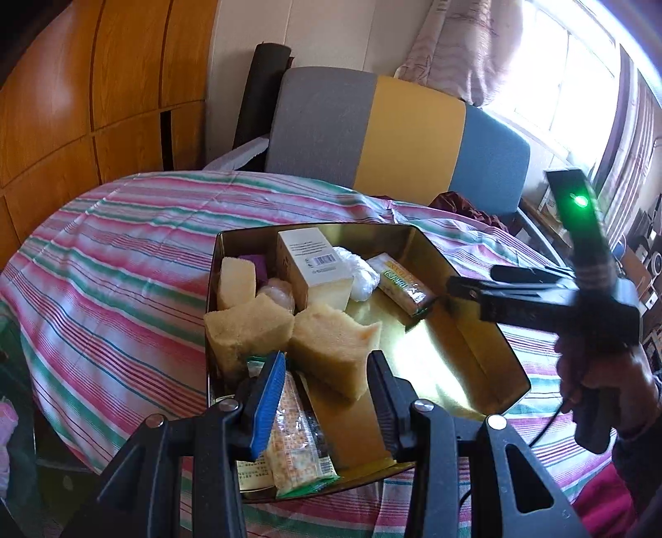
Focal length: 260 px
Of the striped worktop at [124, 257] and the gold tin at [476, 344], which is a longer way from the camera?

striped worktop

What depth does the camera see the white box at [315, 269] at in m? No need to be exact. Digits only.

0.25

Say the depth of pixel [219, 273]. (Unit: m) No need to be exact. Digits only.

0.24

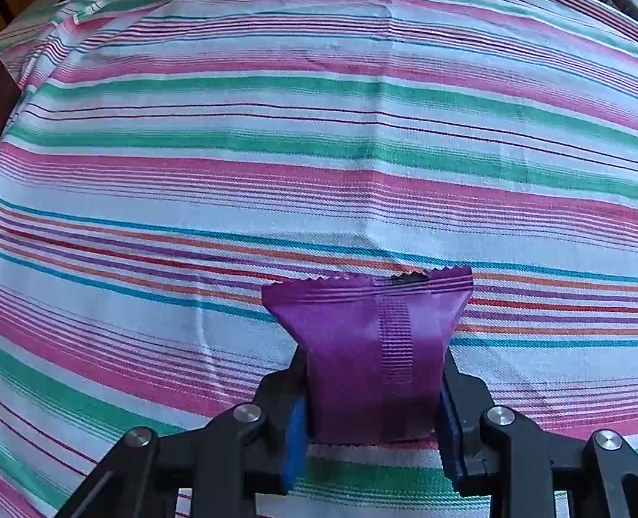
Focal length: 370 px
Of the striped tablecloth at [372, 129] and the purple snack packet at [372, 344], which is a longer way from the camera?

striped tablecloth

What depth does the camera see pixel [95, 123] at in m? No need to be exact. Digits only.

0.19

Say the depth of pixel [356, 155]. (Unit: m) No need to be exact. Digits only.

0.16

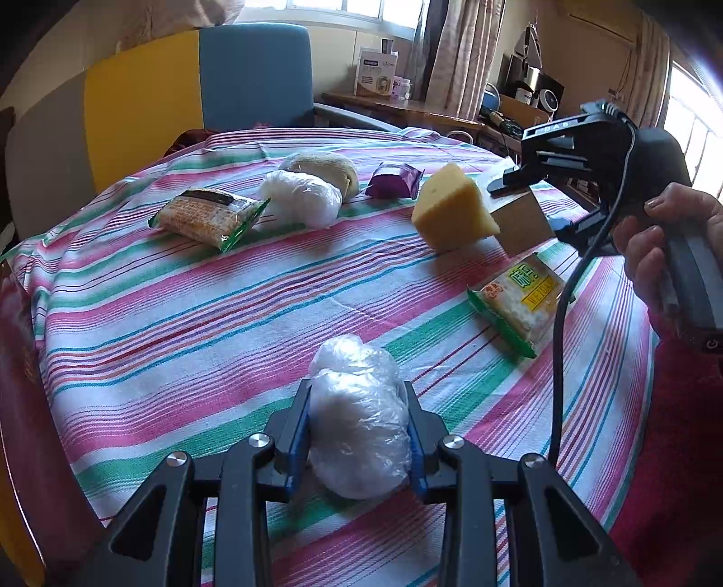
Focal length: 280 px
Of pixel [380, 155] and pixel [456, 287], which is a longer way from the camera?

pixel [380, 155]

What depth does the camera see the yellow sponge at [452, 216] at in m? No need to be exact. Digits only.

0.18

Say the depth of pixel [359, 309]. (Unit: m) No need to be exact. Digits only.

0.16

